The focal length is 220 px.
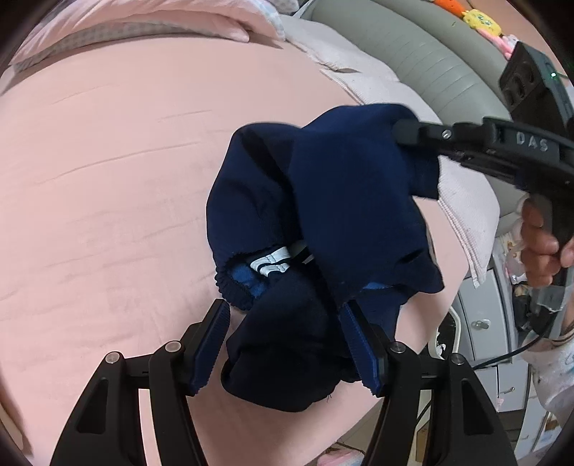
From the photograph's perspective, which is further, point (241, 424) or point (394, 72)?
point (394, 72)

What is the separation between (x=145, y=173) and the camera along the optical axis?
19.0 centimetres

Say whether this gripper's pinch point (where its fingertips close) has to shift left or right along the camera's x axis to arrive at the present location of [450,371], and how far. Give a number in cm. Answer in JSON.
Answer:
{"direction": "right", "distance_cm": 6.3}

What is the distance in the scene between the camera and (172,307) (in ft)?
0.52

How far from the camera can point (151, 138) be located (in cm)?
20.7

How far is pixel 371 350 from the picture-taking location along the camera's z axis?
7.5 cm

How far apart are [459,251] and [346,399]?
1.396ft

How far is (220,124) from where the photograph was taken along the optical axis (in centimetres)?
25.6

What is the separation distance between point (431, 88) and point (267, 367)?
1.06 metres

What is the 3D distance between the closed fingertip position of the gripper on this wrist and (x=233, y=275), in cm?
5.0

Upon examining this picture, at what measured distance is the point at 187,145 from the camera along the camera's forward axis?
224 millimetres

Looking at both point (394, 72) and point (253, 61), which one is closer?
point (253, 61)

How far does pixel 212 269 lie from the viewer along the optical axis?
184 mm

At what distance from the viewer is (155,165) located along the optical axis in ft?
0.65

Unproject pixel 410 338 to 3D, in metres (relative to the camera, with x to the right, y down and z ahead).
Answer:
(0.175, 0.131, 0.243)

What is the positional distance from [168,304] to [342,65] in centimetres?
80.3

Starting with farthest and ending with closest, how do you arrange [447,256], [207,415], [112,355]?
[447,256], [207,415], [112,355]

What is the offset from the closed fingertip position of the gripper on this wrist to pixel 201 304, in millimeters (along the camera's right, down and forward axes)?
(-68, 16, 39)

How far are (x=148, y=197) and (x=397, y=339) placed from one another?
0.33 meters

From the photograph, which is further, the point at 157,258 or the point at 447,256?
the point at 447,256

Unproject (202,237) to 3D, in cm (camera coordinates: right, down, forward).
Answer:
(-7.4, -0.5, 19.2)

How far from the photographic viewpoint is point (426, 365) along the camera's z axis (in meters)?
0.06

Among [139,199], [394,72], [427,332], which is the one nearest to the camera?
[139,199]

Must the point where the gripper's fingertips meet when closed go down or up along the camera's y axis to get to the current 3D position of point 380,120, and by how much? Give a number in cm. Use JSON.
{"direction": "up", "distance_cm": 10.6}

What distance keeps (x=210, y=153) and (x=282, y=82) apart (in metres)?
0.29

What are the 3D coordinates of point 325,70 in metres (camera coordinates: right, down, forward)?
(0.130, -0.538, 0.515)

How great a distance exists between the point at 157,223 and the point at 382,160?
0.616 feet
